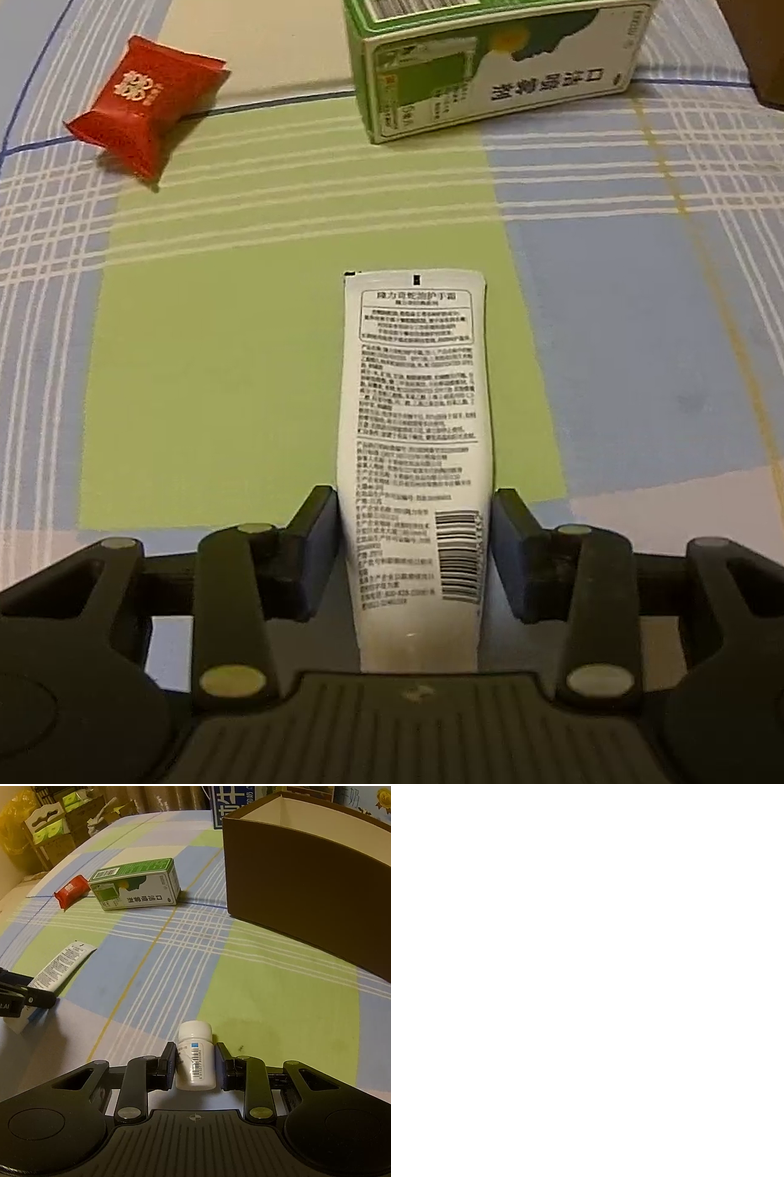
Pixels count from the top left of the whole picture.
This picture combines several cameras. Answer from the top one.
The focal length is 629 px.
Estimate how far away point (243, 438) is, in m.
0.184
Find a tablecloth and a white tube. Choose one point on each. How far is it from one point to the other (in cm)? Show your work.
Tablecloth: pixel (231, 362), depth ~ 19.6 cm
White tube: pixel (414, 430), depth ~ 16.9 cm
Gap across the image ~ 6.1 cm
Depth gap = 19.6 - 16.9 = 2.7 cm
Straight-line distance = sqrt(gap across the image**2 + depth gap**2) = sqrt(6.1**2 + 2.7**2) = 6.7 cm
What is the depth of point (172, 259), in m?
0.214
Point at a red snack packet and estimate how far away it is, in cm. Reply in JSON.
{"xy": [146, 102], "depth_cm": 22.1}
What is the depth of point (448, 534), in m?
0.154
